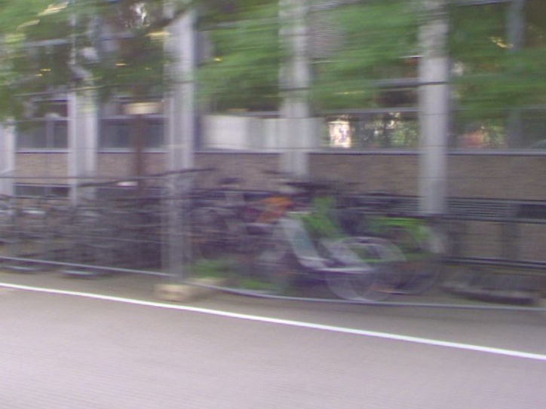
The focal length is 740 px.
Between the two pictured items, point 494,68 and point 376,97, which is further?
point 494,68

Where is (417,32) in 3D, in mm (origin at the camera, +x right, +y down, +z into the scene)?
(1012, -1182, 5375)

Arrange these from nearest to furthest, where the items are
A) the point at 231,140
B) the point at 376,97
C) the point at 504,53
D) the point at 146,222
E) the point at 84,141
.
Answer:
the point at 376,97, the point at 504,53, the point at 231,140, the point at 146,222, the point at 84,141

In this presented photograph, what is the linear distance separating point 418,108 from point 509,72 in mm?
9411

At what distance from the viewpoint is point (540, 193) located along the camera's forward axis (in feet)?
43.9

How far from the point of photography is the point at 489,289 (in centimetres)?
787

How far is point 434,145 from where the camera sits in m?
13.7

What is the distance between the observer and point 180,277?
322 inches

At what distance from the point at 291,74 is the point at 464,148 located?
9682 mm

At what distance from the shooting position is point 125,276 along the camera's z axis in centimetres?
822

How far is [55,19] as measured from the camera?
6.25 m

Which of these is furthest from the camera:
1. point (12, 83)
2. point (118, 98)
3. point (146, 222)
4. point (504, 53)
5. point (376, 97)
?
point (146, 222)

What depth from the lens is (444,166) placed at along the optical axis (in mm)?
14065

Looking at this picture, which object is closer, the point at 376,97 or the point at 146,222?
the point at 376,97

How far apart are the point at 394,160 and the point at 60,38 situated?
9.07m

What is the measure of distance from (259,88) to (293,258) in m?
3.04

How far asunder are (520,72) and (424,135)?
30.4ft

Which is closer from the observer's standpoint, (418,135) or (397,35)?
(397,35)

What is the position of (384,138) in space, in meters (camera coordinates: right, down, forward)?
(2.09, -1.23, 14.55)

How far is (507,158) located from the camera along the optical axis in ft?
44.5

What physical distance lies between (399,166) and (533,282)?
6.18 meters

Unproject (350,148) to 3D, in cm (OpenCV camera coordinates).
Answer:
(148, -106, 1483)

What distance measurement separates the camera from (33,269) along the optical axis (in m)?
8.31
